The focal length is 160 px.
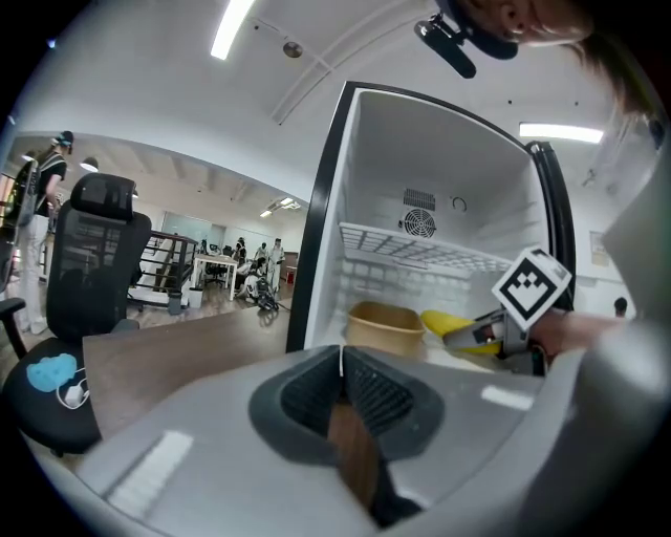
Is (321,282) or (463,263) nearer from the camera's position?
(321,282)

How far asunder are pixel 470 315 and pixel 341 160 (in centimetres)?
45.7

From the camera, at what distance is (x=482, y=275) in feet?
1.035

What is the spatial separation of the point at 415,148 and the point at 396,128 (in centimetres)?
6.5

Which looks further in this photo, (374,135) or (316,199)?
(374,135)

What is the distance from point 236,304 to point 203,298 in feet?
2.170

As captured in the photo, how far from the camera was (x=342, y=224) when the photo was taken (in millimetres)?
206

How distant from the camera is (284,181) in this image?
2.667 m

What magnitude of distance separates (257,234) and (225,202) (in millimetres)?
1559

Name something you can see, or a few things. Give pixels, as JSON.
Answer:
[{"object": "corn", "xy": [449, 322]}]

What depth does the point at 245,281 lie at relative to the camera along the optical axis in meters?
2.922

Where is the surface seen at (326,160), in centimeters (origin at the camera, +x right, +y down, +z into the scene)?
(-1.3, -13.2, 17.3)

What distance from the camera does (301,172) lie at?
288.2cm

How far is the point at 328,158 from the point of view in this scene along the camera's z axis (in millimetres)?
173

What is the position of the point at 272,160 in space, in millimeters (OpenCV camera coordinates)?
(-1177, -1930, 2418)

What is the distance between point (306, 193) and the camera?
303.1 centimetres

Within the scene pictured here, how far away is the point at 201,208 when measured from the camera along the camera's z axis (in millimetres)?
3810

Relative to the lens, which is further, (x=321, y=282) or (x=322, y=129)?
(x=322, y=129)
